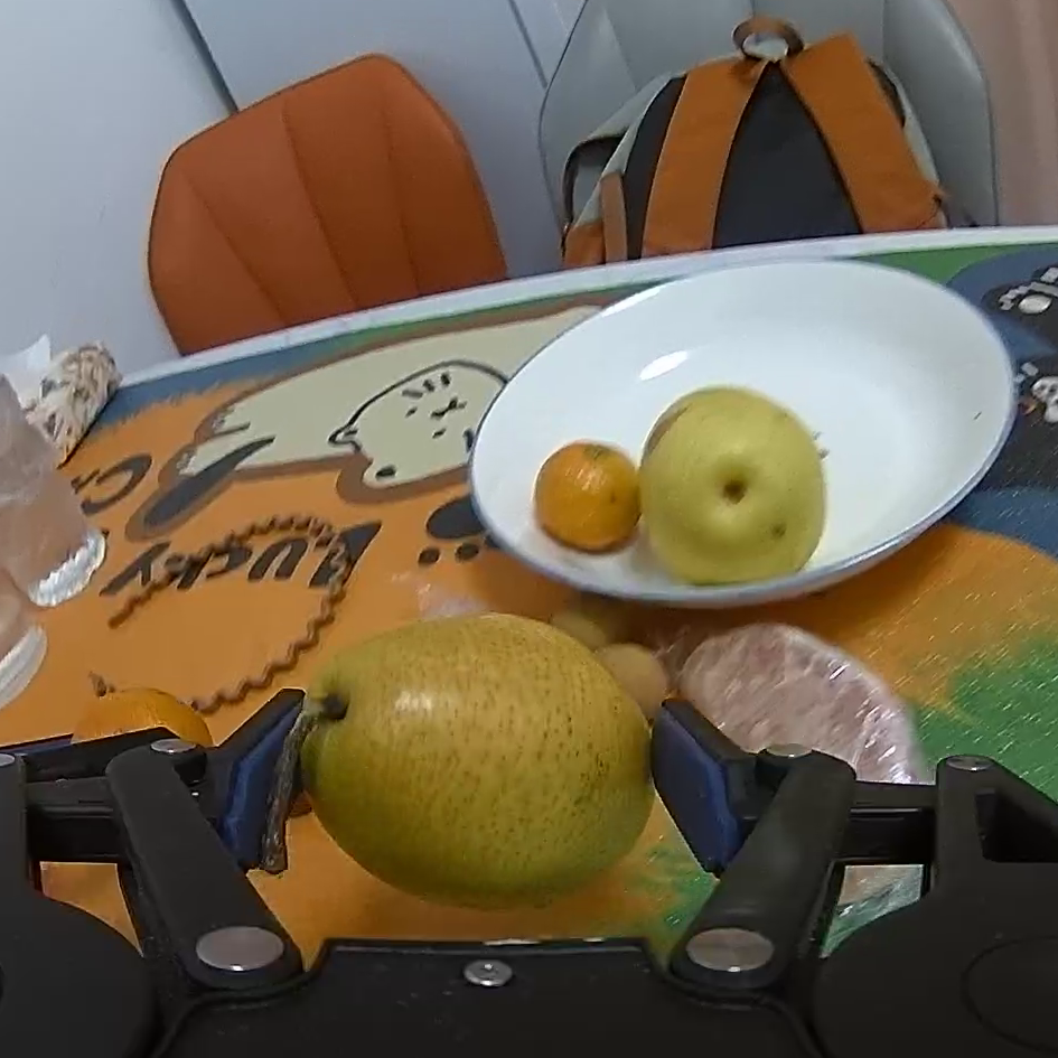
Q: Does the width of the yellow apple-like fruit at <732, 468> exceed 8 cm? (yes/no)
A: No
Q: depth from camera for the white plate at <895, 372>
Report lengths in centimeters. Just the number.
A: 30.5
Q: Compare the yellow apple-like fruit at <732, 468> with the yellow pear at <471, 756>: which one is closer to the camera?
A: yellow pear
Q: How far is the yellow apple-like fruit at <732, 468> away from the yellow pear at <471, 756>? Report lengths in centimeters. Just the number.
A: 13.5
